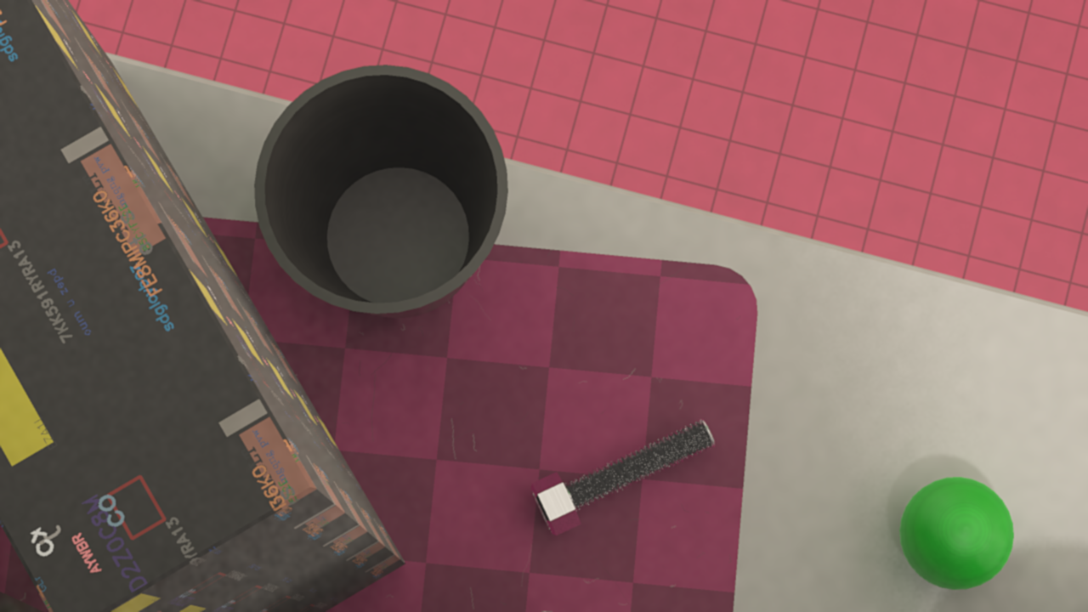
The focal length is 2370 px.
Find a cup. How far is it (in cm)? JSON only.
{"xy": [382, 190], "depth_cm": 76.0}
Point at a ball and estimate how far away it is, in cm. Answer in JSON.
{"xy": [956, 533], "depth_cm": 71.2}
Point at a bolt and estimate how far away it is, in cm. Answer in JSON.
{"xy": [630, 468], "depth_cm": 73.8}
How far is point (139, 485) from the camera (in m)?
0.463
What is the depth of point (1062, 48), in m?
1.711
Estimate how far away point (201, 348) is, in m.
0.467
